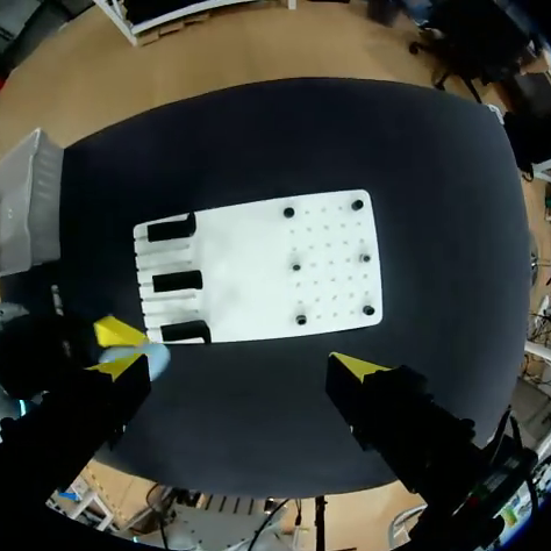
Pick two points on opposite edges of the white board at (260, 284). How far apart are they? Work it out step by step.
True size ≈ 15.6 cm
Endpoints: (250, 204), (267, 338)
Size in pixels = √((267 − 250)² + (338 − 204)²) = 135 px
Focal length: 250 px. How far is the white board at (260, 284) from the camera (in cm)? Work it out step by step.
Distance from the camera = focal length × true size ÷ size in pixels = 250 × 15.6 ÷ 135 = 28.9 cm
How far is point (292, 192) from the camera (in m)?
0.27
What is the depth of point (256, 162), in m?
0.28
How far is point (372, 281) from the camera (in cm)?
25.9
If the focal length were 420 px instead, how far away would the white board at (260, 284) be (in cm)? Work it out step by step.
Distance from the camera = focal length × true size ÷ size in pixels = 420 × 15.6 ÷ 135 = 48.5 cm
